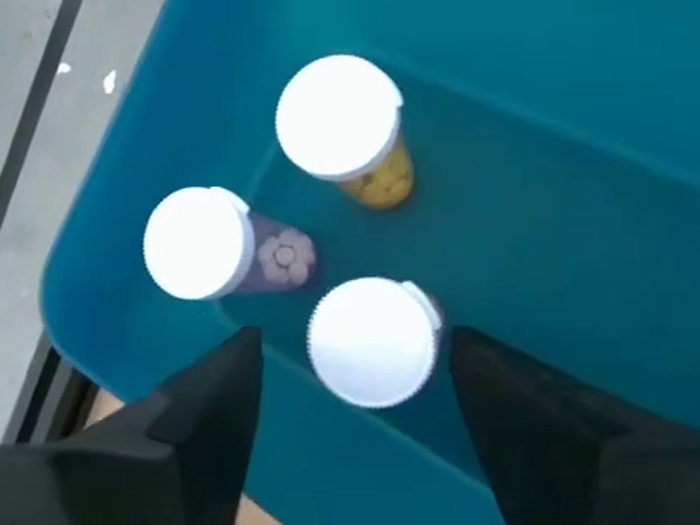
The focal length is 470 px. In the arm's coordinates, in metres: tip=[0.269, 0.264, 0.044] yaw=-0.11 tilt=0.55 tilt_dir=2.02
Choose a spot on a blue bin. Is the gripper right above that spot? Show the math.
Blue bin: at (582, 231)
Spot straight below the gripper: (359, 349)
Error right in the picture: about 0.057 m
Error up in the picture: about 0.032 m
Picture right, in the arm's axes = (cos(yaw), sin(yaw)) = (cos(-0.11), sin(-0.11)) = (0.994, -0.110)
Picture up, in the arm's axes = (-sin(yaw), cos(yaw)) = (0.110, 0.994)
Move = error right * picture right + error up * picture up = 0.057 * (0.994, -0.110) + 0.032 * (0.110, 0.994) = (0.060, 0.026) m
Target = tip + move = (0.269, 0.264) + (0.060, 0.026) = (0.329, 0.290) m
Distance to move = sqrt(0.060^2 + 0.026^2) = 0.065 m
Lined up (within 0.02 m)? 0.065 >= 0.02, so no
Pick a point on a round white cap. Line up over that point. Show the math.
Round white cap: at (200, 231)
Spot straight below the gripper: (359, 349)
Error right in the picture: about -0.032 m
Error up in the picture: about 0.027 m
Picture right, in the arm's axes = (cos(yaw), sin(yaw)) = (cos(-0.11), sin(-0.11)) = (0.994, -0.110)
Picture up, in the arm's axes = (-sin(yaw), cos(yaw)) = (0.110, 0.994)
Move = error right * picture right + error up * picture up = -0.032 * (0.994, -0.110) + 0.027 * (0.110, 0.994) = (-0.029, 0.030) m
Target = tip + move = (0.269, 0.264) + (-0.029, 0.030) = (0.240, 0.294) m
Distance to move = sqrt((-0.029)^2 + 0.030^2) = 0.042 m
Lined up already (within 0.02 m)? 0.042 >= 0.02, so no
